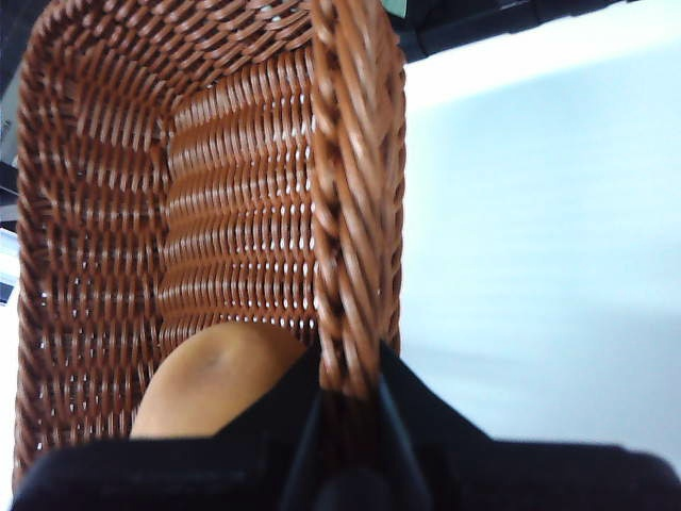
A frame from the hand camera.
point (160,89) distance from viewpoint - 24.2 cm.
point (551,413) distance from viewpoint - 25.6 cm.
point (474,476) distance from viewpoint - 5.6 cm.
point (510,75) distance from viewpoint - 36.3 cm.
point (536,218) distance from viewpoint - 30.5 cm.
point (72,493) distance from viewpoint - 5.3 cm.
